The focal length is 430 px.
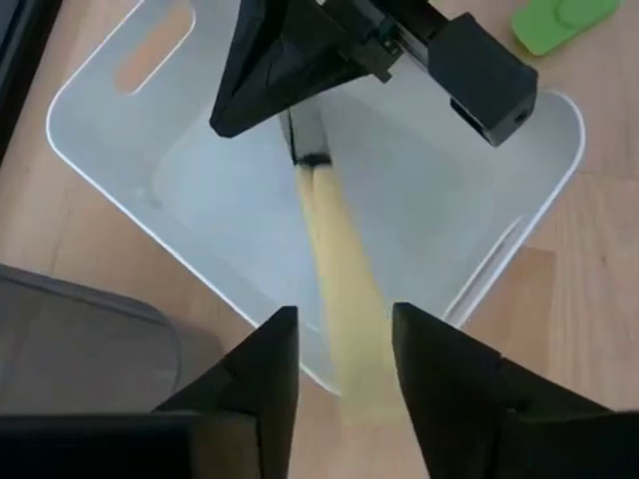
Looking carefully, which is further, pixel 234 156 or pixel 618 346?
pixel 234 156

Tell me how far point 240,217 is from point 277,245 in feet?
0.091

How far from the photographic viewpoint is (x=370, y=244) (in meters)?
0.235

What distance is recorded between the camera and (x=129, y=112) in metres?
0.221

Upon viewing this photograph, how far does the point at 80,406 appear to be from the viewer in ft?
0.753

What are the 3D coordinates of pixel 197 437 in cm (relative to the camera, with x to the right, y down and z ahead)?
(-1.1, 1.7, 3.7)

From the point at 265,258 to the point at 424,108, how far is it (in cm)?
12.6

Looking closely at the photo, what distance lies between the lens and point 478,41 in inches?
4.93

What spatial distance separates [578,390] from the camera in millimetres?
206

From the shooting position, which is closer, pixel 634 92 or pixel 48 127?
pixel 48 127

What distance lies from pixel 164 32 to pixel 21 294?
0.193m

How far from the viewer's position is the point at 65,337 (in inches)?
9.48

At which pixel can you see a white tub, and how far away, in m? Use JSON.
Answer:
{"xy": [85, 133], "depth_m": 0.204}

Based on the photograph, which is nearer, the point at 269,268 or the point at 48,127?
the point at 48,127

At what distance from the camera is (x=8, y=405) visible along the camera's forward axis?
234 mm

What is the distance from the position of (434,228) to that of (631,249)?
0.096m

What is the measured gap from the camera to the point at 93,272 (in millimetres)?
250

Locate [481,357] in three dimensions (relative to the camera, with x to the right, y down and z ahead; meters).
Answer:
(0.028, 0.020, 0.076)
